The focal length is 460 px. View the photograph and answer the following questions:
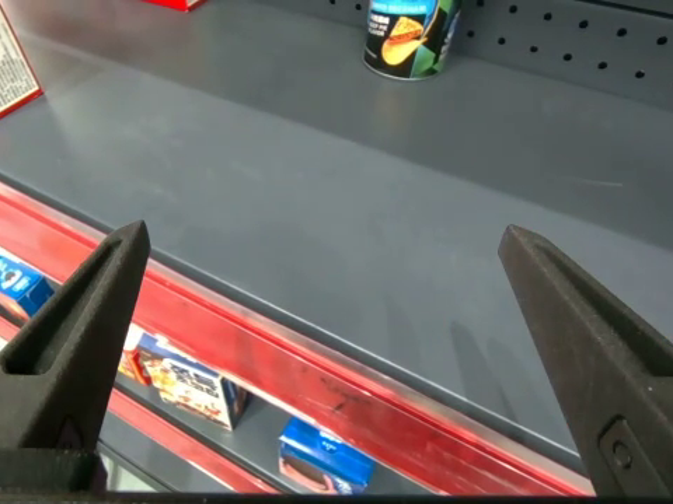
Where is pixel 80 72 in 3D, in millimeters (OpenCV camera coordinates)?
(-208, -147, 352)

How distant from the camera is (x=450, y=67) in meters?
0.391

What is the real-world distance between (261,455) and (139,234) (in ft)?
1.516

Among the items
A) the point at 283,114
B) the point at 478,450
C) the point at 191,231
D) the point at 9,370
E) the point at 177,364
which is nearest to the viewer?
the point at 9,370

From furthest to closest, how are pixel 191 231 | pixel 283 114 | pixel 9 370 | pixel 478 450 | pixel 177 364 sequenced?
pixel 177 364 > pixel 283 114 > pixel 191 231 > pixel 478 450 > pixel 9 370

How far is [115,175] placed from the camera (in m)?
0.286

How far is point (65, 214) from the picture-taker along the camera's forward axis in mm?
266

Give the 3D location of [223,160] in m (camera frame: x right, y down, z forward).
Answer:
(-0.076, -0.062, 0.302)

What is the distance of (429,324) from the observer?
0.806 feet

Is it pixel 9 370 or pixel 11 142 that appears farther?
pixel 11 142

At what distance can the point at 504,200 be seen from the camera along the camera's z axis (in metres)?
0.303

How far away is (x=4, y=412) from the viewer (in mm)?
63

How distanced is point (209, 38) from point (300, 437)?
376mm

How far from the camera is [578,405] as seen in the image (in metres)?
0.095

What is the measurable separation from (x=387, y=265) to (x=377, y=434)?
92 millimetres

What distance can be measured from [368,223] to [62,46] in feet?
1.039

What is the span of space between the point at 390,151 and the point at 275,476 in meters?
0.377

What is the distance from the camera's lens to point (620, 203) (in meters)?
0.309

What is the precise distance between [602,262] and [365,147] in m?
0.162

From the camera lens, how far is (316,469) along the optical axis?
432 mm

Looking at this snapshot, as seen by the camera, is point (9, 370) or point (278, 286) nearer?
point (9, 370)

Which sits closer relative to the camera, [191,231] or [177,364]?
[191,231]

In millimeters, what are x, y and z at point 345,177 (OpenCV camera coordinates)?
(5, -50, 304)
